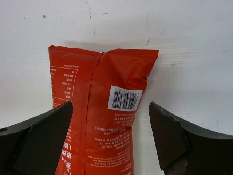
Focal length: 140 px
fingertip-to-white barcode label at (125,98) lateral offset ... Right 1.8 centimeters.
forward distance from the jaw tips along the gripper's pointing direction to the white barcode label at (125,98) ... 3.5 centimeters.
